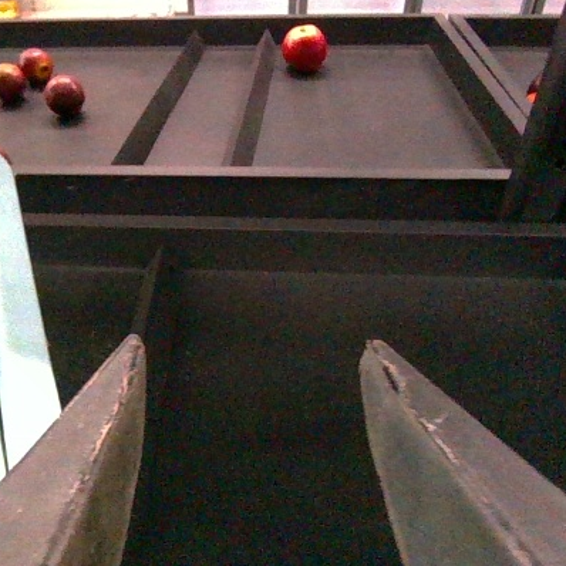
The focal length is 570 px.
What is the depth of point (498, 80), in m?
0.98
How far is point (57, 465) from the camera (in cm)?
6.7
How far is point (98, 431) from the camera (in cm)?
7.2
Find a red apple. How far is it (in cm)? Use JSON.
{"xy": [306, 47], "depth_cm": 113.5}
